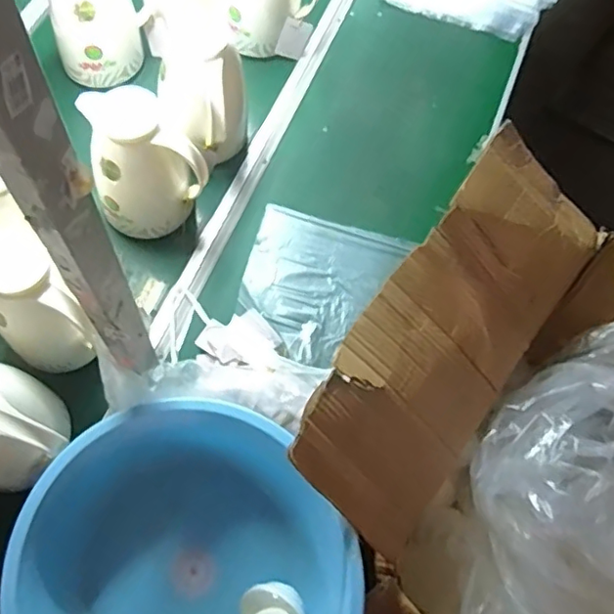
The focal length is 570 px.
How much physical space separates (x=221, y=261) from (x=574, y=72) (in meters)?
1.34

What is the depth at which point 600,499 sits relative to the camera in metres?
0.64

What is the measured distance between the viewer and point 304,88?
1042 millimetres

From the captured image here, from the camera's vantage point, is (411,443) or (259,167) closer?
(411,443)

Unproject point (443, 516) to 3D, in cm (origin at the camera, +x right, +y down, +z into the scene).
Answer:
(19.5, 31.2, 88.7)

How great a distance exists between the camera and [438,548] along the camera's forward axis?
0.87 metres

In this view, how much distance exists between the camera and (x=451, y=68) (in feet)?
3.61

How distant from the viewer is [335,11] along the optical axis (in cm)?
113.8

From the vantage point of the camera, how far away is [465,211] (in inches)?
28.59

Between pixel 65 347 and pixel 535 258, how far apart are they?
622 mm

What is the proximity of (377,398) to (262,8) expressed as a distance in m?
0.71

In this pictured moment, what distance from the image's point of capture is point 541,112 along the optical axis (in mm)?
1792

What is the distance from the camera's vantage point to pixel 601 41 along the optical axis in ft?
5.50

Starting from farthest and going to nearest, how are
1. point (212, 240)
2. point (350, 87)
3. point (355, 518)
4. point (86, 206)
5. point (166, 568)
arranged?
point (350, 87) → point (212, 240) → point (166, 568) → point (355, 518) → point (86, 206)

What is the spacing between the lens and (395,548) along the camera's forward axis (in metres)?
0.67

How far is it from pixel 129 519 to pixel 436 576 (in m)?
0.45

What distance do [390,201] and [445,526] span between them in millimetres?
508

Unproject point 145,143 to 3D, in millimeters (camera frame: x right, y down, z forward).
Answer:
(-217, -217, 728)

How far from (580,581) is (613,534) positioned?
0.225 ft

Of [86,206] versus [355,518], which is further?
[355,518]

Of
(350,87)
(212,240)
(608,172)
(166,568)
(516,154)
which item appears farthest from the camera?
(608,172)

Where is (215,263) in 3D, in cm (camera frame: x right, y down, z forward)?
(-14.8, -6.9, 88.8)

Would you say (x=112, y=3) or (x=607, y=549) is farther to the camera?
(x=112, y=3)
